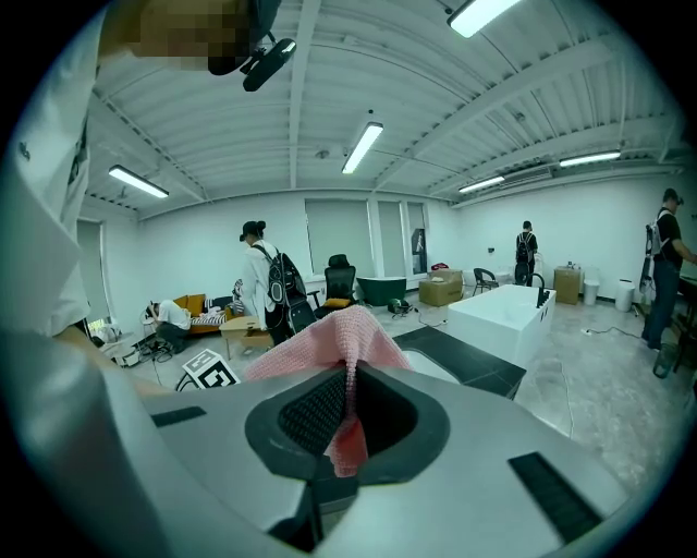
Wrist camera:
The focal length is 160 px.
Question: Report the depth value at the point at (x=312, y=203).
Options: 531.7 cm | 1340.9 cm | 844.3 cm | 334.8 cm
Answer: 334.8 cm

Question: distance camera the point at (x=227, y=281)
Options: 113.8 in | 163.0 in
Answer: 113.8 in

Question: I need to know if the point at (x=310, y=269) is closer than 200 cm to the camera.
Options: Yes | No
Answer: No

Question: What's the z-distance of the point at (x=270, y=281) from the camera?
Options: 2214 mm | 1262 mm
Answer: 1262 mm

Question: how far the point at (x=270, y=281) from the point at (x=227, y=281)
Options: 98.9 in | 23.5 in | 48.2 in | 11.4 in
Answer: 98.9 in

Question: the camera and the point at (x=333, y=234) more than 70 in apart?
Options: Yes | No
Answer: Yes

